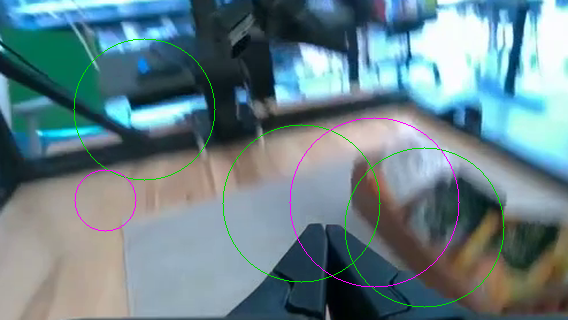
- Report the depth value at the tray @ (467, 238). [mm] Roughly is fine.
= 315
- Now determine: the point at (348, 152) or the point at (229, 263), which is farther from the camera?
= point at (348, 152)
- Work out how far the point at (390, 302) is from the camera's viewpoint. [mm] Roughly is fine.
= 61
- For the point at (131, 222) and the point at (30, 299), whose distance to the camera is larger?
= point at (131, 222)
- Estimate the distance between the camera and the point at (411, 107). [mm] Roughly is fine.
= 736
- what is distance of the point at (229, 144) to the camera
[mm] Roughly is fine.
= 677
